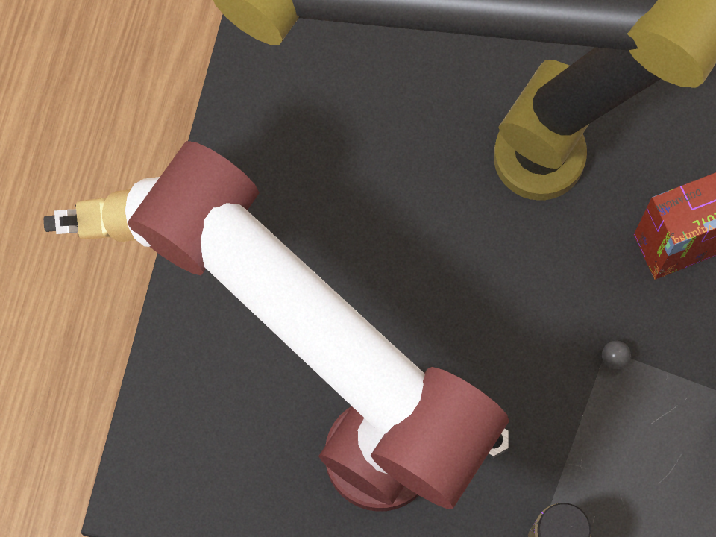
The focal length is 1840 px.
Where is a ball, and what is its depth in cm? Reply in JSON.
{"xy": [616, 354], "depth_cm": 235.8}
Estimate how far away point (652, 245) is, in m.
2.374
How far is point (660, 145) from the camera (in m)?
2.479
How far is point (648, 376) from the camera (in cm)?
238.8
